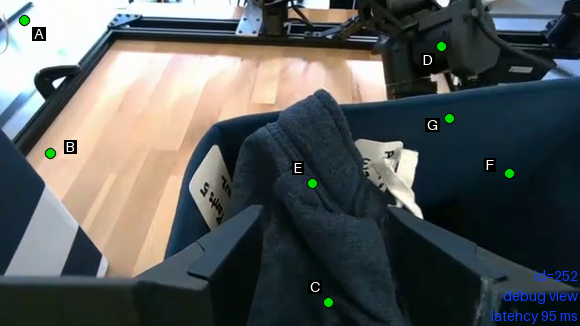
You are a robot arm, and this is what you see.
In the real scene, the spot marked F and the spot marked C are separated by 185 millimeters, point to point.
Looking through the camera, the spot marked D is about 330 millimeters away.
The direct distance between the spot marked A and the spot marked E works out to 3439 millimeters.
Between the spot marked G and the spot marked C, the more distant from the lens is the spot marked G.
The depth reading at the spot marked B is 497 millimeters.
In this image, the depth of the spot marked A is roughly 2512 millimeters.
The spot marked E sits 155 millimeters from the camera.
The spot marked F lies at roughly 240 millimeters from the camera.
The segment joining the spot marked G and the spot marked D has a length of 181 millimeters.
